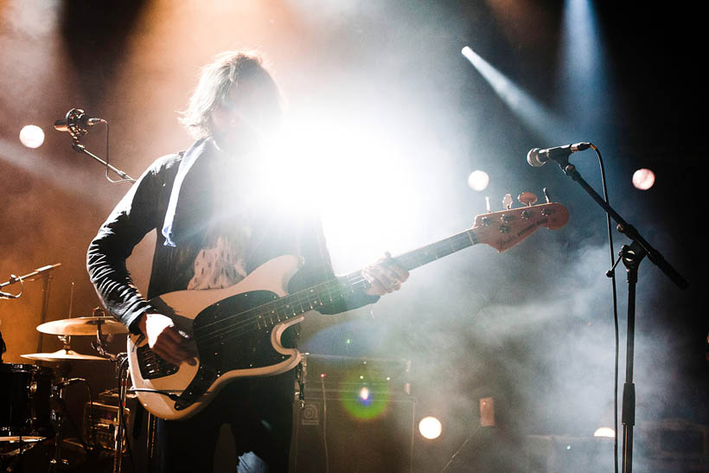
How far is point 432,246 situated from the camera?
92.0 inches

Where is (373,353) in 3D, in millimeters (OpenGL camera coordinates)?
(173, -1037, -4566)

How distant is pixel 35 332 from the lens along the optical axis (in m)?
5.07

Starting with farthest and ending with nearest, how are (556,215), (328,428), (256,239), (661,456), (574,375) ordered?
(574,375), (661,456), (328,428), (556,215), (256,239)

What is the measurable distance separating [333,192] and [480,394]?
7.76 ft

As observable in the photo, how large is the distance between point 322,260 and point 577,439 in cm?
277

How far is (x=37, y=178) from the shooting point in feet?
16.7

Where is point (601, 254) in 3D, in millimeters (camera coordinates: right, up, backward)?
(2442, -180, -5086)

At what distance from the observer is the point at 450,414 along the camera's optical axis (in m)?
4.50

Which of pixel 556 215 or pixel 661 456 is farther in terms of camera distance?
pixel 661 456

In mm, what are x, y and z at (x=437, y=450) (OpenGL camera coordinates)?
(607, -1553, -3738)

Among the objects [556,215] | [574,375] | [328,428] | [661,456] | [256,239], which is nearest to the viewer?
[256,239]

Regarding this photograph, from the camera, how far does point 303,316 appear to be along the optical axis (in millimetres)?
1843

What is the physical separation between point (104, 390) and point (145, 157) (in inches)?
92.4

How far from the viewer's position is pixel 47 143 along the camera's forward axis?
5094 millimetres

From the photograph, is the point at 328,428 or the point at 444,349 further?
the point at 444,349

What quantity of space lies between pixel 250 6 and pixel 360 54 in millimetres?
1197

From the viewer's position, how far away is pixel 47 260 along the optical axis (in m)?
5.08

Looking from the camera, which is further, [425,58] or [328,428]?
[425,58]

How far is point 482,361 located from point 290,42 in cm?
368

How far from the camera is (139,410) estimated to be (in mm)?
1906

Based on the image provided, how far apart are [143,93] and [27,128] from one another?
3.77 feet

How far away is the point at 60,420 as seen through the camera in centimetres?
440
